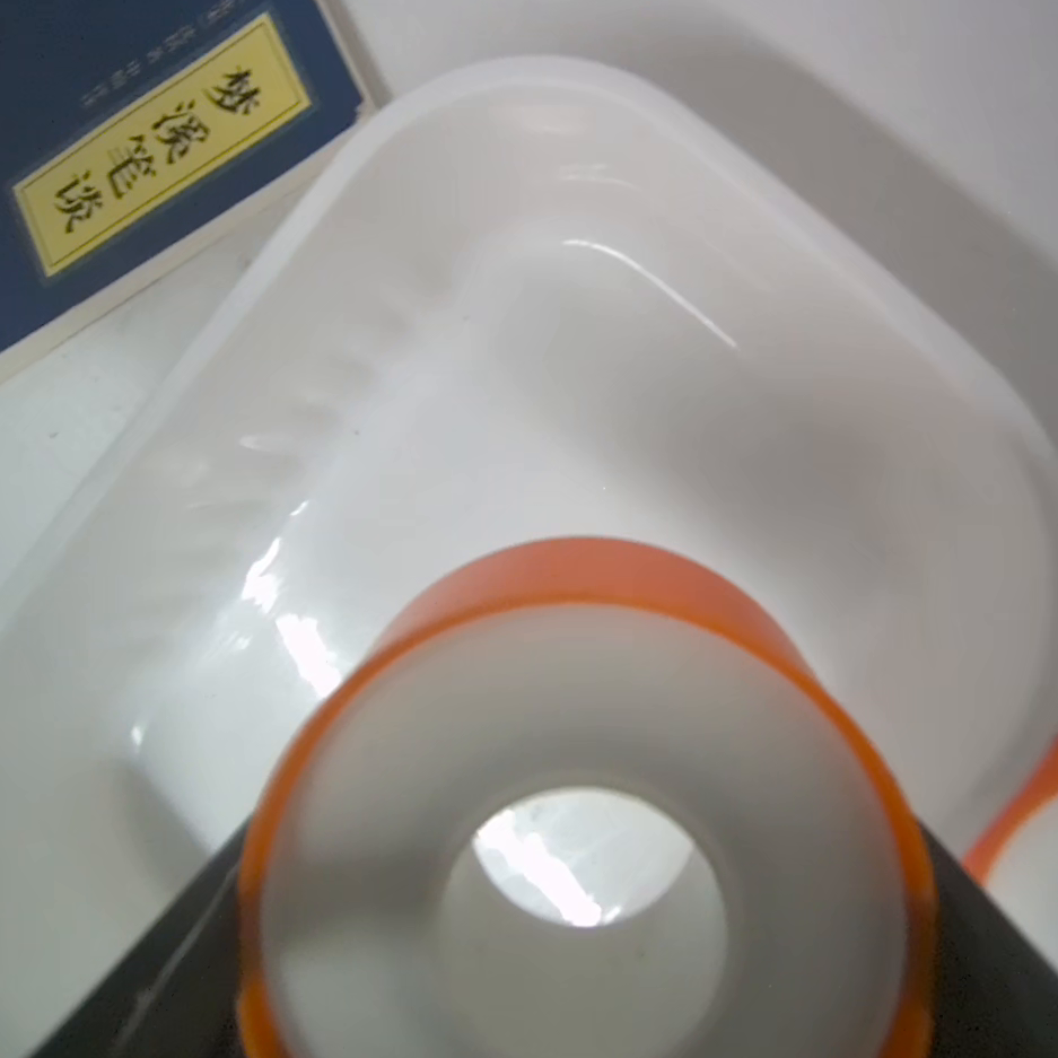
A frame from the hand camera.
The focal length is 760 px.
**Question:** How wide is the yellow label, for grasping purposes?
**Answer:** About 2.9 cm.

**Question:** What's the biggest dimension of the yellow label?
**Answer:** About 9.1 cm.

